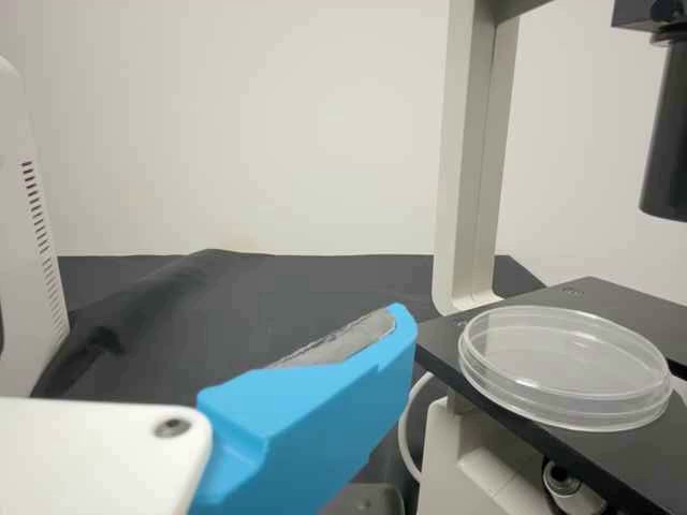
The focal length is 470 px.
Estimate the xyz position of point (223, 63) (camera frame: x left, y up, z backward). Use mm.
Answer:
(170, 288, -696)

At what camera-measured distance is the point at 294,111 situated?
0.72 metres

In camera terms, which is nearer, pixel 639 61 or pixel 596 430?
pixel 596 430

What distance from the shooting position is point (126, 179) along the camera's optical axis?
0.76m

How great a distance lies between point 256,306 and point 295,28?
0.41 meters

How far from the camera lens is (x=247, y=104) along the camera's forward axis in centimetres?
71.6

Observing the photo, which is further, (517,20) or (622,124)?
(622,124)

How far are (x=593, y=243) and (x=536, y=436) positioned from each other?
70.3 centimetres

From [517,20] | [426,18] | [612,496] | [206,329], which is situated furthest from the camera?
[426,18]

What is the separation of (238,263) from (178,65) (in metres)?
0.31

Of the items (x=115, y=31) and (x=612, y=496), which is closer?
(x=612, y=496)

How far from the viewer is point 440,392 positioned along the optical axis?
397 mm

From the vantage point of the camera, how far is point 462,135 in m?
0.29

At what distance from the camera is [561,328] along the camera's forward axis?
0.24 m

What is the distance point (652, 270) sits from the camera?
0.80m

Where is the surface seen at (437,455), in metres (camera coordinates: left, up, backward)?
(-0.061, -0.122, -0.290)

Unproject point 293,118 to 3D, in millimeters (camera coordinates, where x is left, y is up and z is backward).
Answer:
(70, 215, -721)

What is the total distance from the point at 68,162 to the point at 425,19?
592mm

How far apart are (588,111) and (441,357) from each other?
643 mm

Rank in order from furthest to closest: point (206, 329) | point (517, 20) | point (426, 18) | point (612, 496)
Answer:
point (426, 18) > point (206, 329) > point (517, 20) > point (612, 496)

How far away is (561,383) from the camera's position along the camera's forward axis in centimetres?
19.7

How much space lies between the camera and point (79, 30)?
0.69m

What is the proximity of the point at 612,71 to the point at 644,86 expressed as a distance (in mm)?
54
